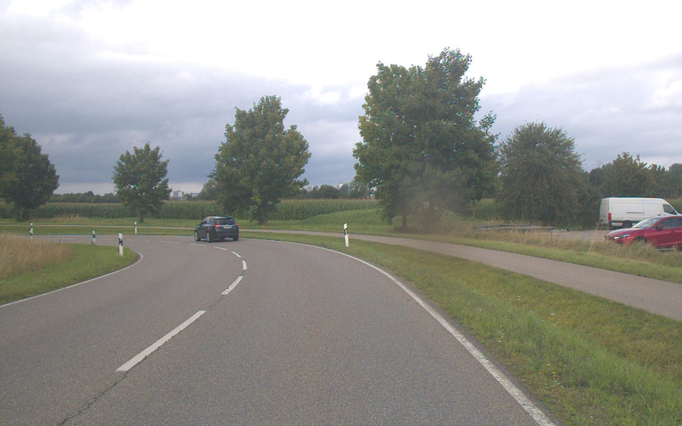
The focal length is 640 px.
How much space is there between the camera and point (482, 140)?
3978 centimetres

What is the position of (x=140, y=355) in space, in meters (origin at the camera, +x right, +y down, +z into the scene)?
(-2.15, 1.46, 6.98)

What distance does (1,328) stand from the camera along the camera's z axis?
29.2 feet

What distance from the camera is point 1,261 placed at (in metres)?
18.9

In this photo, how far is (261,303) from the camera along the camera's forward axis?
10.8 m

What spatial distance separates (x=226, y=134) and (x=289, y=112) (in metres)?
5.96

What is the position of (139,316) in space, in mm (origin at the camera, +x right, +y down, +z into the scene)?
(-2999, 1474, 9714)

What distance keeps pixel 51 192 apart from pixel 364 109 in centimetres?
5049

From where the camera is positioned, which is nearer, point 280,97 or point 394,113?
point 394,113

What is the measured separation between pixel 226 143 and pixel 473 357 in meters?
54.4

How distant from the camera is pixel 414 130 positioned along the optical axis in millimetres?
39654

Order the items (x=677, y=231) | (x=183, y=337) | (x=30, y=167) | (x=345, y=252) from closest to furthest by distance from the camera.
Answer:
(x=183, y=337), (x=345, y=252), (x=677, y=231), (x=30, y=167)

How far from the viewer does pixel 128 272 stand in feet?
60.7

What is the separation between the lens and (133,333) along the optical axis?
8.24 metres

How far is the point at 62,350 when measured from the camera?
7.32 m

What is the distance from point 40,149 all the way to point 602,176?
62661 millimetres

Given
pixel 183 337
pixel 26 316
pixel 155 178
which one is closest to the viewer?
pixel 183 337

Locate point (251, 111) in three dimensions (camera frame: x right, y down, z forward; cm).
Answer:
(-800, -864, 5794)

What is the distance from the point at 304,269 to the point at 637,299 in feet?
28.2

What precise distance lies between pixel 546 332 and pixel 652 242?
56.6 feet

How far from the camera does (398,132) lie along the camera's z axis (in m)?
40.2

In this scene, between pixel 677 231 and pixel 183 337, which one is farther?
pixel 677 231

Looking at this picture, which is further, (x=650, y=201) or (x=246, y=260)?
(x=650, y=201)
